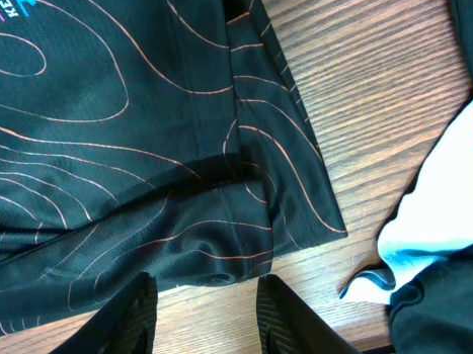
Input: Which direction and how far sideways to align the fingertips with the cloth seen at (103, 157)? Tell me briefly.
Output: 1.9 in to the left, approximately.
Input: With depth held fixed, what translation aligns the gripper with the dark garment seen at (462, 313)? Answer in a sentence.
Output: I'd say 6.6 in to the right and 4.1 in down.
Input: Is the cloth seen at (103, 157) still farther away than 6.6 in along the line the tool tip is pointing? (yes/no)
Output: No
